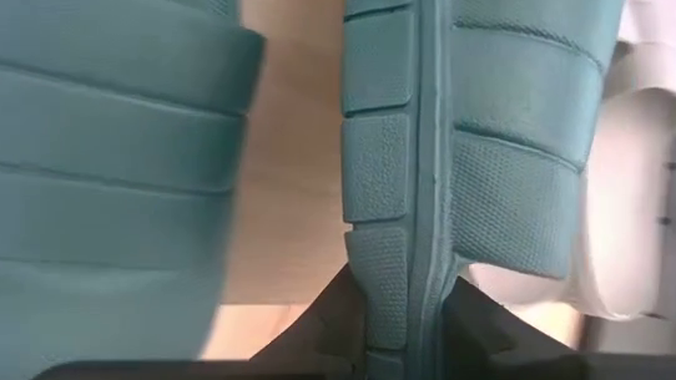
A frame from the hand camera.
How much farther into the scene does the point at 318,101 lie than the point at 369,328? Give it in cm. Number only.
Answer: 10
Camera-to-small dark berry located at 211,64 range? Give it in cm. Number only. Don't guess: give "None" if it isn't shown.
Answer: None
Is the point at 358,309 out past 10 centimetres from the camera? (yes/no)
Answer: no
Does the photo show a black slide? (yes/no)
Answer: no
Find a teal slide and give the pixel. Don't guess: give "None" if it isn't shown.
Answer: 484,137
